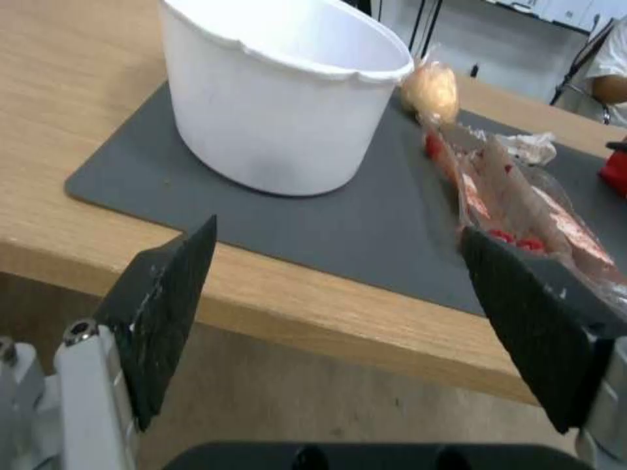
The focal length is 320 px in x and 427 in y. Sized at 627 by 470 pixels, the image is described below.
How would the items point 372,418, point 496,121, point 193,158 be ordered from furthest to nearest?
point 372,418, point 496,121, point 193,158

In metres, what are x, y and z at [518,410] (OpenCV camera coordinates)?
(0.791, 0.508, 1.194)

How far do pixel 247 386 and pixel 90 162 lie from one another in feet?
2.86

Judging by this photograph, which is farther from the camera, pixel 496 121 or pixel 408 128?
pixel 496 121

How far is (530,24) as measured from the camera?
2534mm

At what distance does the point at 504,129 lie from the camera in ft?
1.80

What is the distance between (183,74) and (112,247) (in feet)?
0.36

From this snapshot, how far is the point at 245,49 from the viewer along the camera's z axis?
0.20m

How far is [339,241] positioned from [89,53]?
1.086ft

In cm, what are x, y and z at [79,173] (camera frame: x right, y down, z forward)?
(-17.2, -3.4, 23.1)

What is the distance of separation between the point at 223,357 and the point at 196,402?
13.8 centimetres

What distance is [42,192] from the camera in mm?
214

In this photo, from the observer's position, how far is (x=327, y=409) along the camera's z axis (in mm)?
1027

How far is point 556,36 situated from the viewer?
2.56 m

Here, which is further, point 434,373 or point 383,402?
point 383,402

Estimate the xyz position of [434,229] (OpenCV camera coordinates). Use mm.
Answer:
(115, -3, 298)

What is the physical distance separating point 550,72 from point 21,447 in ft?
11.61

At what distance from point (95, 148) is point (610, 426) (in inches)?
12.55

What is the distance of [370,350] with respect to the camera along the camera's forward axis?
0.700 ft

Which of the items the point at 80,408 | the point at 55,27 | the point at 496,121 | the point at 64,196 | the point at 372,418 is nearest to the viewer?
the point at 80,408

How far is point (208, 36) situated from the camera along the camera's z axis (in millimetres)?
206

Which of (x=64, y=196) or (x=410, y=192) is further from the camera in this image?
(x=410, y=192)

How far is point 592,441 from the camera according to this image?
7.3 cm
